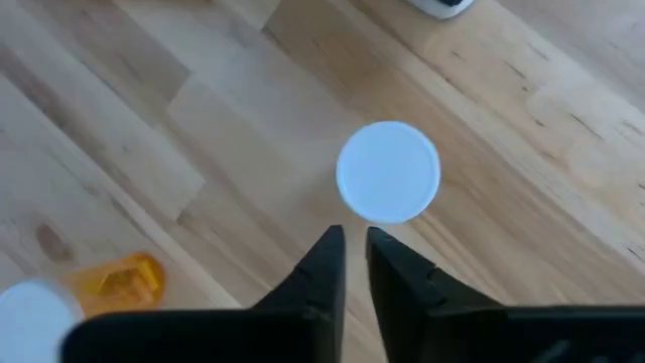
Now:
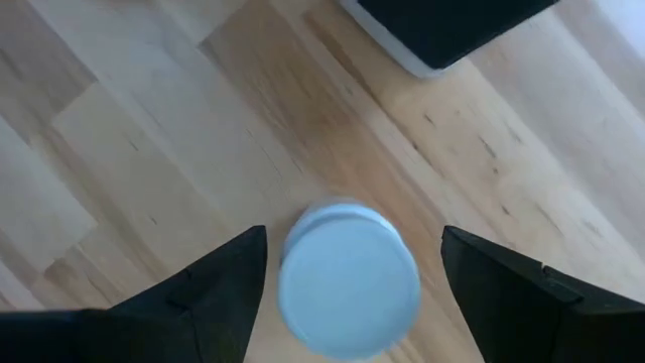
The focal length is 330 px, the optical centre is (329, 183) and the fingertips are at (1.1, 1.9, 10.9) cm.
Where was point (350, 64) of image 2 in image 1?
[381, 21]
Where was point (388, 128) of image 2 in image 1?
[421, 69]
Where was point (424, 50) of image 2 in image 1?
out of view
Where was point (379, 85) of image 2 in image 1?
[409, 34]
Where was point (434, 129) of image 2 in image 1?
[463, 62]
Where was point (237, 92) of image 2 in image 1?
[294, 62]
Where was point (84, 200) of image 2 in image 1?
[194, 164]
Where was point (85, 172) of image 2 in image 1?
[193, 144]
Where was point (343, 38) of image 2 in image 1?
[372, 2]
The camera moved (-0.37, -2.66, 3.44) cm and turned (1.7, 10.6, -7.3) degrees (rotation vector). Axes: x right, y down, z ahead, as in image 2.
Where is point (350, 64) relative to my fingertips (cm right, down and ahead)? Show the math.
Match in image 1: (381, 21)
Lens distortion: small
Corrected for the turn = (381, 21) rotated by (-1.7, -10.6, 7.3) degrees = (338, 39)
Disparity in y = 39 − 64 = -25 px
Pixels from centre = 39 − 183 = -144 px
Depth = (focal length × move down − pixels from centre × move ahead) ÷ disparity = (330 × (-2.66) − (-144) × 3.44) ÷ (-25) = (-877.8 − (-495.36)) ÷ (-25) = -382.44 ÷ (-25) = 15.3 cm
Right of the camera = (x − centre x) × depth ÷ focal length = (350 − 329) × 15.3 ÷ 330 = 1.0 cm
Down from the camera = (y − centre y) × depth ÷ focal length = (64 − 183) × 15.3 ÷ 330 = -5.5 cm
From the fingertips = (right, down, depth) − fingertips = (1.0, -5.5, 15.3) − (1.1, 1.9, 10.9) = (-0.1, -7.4, 4.4) cm
If I closed now, would that point be between the fingertips? no
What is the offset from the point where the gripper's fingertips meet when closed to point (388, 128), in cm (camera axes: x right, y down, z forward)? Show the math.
Match in image 1: (421, 69)
Lens distortion: small
Corrected for the turn = (421, 69) rotated by (-1.7, -10.6, 7.3) degrees = (370, 92)
Disparity in y = 92 − 128 = -36 px
Pixels from centre = 92 − 183 = -91 px
Depth = (focal length × move down − pixels from centre × move ahead) ÷ disparity = (330 × (-2.66) − (-91) × 3.44) ÷ (-36) = (-877.8 − (-313.04)) ÷ (-36) = -564.76 ÷ (-36) = 15.7 cm
Right of the camera = (x − centre x) × depth ÷ focal length = (388 − 329) × 15.7 ÷ 330 = 2.8 cm
Down from the camera = (y − centre y) × depth ÷ focal length = (128 − 183) × 15.7 ÷ 330 = -2.6 cm
From the fingertips = (right, down, depth) − fingertips = (2.8, -2.6, 15.7) − (1.1, 1.9, 10.9) = (1.7, -4.5, 4.8) cm
If I closed now, would that point be between the fingertips? no
